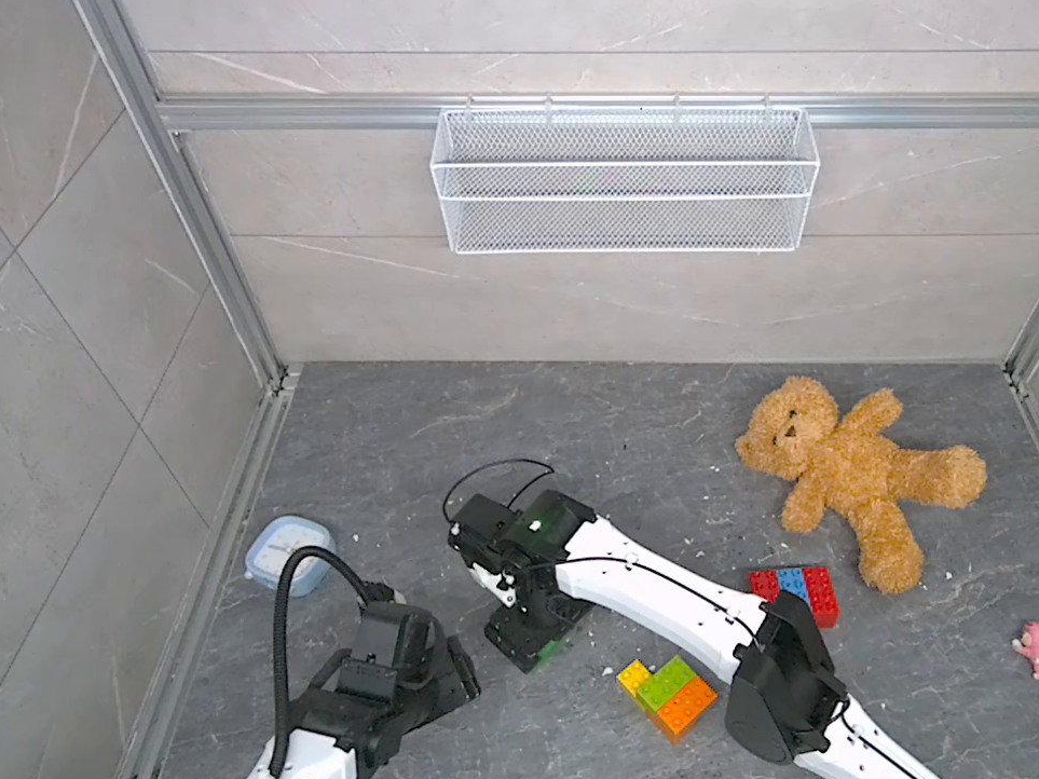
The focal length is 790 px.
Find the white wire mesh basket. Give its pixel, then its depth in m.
(732, 189), 0.900 m
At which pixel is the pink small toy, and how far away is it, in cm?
(1034, 640), 91.9 cm
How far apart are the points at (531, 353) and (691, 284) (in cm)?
28.1
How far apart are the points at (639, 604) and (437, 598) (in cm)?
39.9
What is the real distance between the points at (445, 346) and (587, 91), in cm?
47.7
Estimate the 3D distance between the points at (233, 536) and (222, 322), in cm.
31.3
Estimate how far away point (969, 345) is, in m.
1.256
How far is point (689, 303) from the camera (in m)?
1.175
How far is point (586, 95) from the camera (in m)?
0.926
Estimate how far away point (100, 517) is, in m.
0.855
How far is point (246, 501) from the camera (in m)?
1.098
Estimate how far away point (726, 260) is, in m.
1.116
